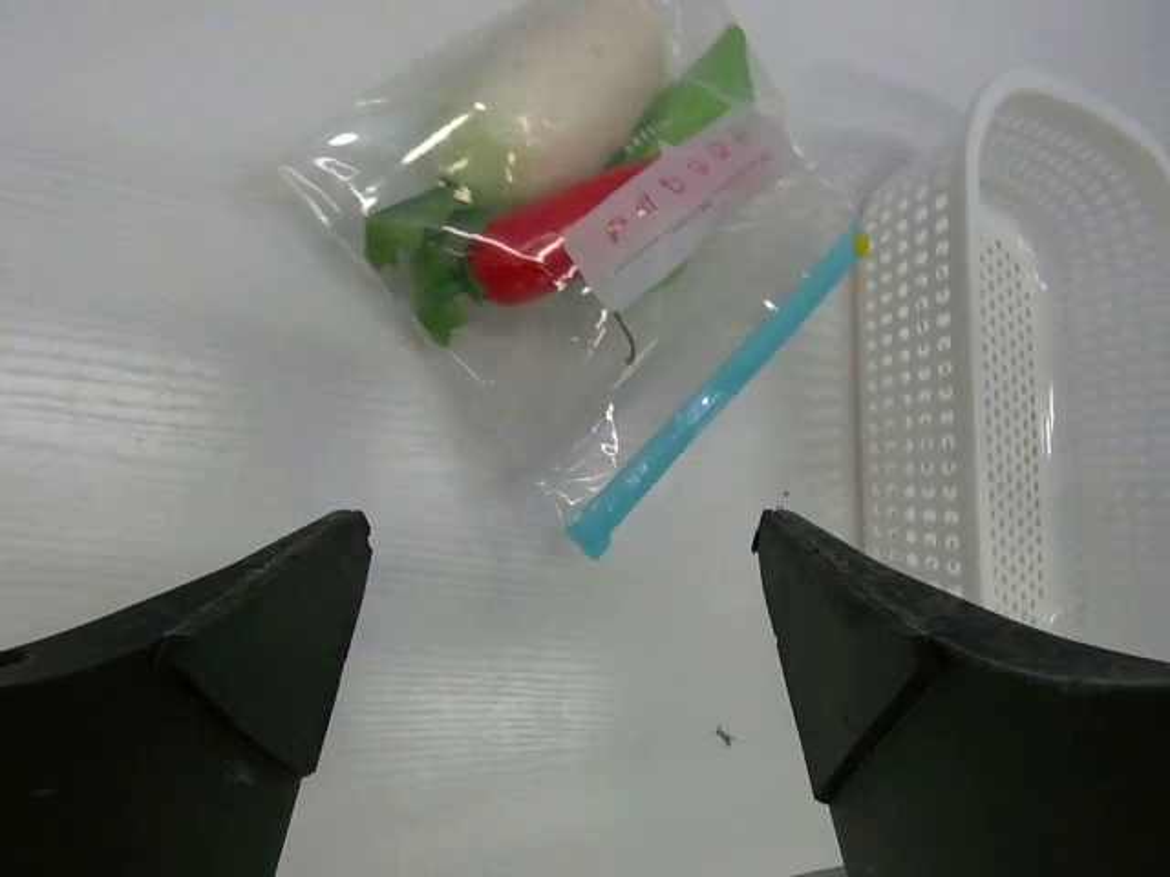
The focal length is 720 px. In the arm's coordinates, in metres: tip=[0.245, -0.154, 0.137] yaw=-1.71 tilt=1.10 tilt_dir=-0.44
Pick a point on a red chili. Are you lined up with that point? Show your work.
Red chili: pixel (518, 256)
Where the gripper would land, going straight down: (392, 534)
Error right in the image ≈ 0.027 m
Error up in the image ≈ 0.094 m
Image right, in the arm's axes = (cos(yaw), sin(yaw)) = (cos(-1.71), sin(-1.71)) = (-0.139, -0.990)
Image up, in the arm's axes = (-sin(yaw), cos(yaw)) = (0.990, -0.139)
Move = error right · image right + error up · image up = 0.027 · (-0.139, -0.990) + 0.094 · (0.990, -0.139) = (0.089, -0.040) m
Goal = tip + move = (0.245, -0.154) + (0.089, -0.040) = (0.334, -0.194) m
Distance to move = √(0.089² + (-0.040)²) = 0.098 m
Lined up (within 0.02 m)? 0.098 ≥ 0.02, so no
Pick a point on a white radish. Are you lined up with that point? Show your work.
White radish: pixel (545, 110)
Where the gripper would land, going straight down: (392, 534)
Error right in the image ≈ 0.040 m
Error up in the image ≈ 0.156 m
Image right, in the arm's axes = (cos(yaw), sin(yaw)) = (cos(-1.71), sin(-1.71)) = (-0.139, -0.990)
Image up, in the arm's axes = (-sin(yaw), cos(yaw)) = (0.990, -0.139)
Move = error right · image right + error up · image up = 0.040 · (-0.139, -0.990) + 0.156 · (0.990, -0.139) = (0.149, -0.061) m
Goal = tip + move = (0.245, -0.154) + (0.149, -0.061) = (0.394, -0.215) m
Distance to move = √(0.149² + (-0.061)²) = 0.161 m
Lined up (within 0.02 m)? 0.161 ≥ 0.02, so no
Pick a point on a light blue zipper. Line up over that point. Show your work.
Light blue zipper: pixel (615, 501)
Where the gripper would land, going straight down: (392, 534)
Error right in the image ≈ 0.077 m
Error up in the image ≈ 0.012 m
Image right, in the arm's axes = (cos(yaw), sin(yaw)) = (cos(-1.71), sin(-1.71)) = (-0.139, -0.990)
Image up, in the arm's axes = (-sin(yaw), cos(yaw)) = (0.990, -0.139)
Move = error right · image right + error up · image up = 0.077 · (-0.139, -0.990) + 0.012 · (0.990, -0.139) = (0.001, -0.078) m
Goal = tip + move = (0.245, -0.154) + (0.001, -0.078) = (0.246, -0.232) m
Distance to move = √(0.001² + (-0.078)²) = 0.078 m
Lined up already (within 0.02 m)? 0.078 ≥ 0.02, so no
